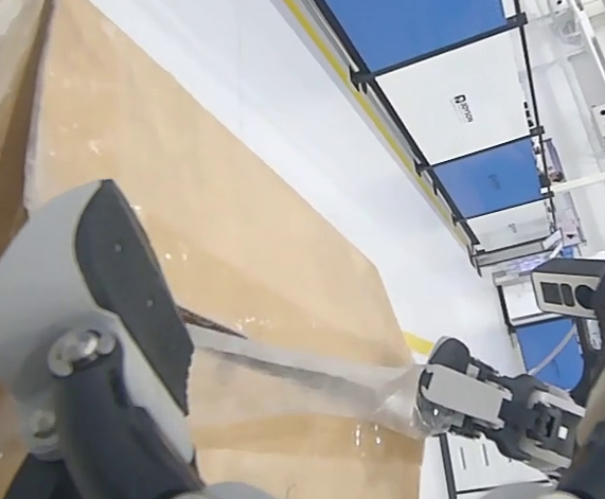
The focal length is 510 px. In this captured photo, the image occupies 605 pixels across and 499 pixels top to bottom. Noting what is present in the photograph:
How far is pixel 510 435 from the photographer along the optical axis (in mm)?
294

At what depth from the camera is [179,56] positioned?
61.92 inches

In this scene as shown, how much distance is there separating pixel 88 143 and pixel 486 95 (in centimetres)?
357.1

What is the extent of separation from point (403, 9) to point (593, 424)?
2934 millimetres

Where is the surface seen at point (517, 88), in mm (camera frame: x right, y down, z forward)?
(1486, -1113, 3265)

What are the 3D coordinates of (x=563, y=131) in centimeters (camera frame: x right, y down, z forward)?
(326.9, -146.4, 589.1)

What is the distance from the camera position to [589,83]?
19.030 ft

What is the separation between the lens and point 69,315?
0.088m

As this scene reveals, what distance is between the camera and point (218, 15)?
183.2 centimetres

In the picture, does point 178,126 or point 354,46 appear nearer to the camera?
point 178,126

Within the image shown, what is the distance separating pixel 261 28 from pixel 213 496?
2.271 metres

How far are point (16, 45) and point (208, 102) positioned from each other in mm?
1566

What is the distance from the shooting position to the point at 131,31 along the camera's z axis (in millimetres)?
1401

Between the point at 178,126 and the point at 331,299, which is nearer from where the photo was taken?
the point at 178,126

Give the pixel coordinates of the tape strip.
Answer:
(291,368)

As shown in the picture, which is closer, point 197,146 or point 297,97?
point 197,146

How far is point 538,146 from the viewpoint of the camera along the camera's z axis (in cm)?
387.0

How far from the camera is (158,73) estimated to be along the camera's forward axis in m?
0.226
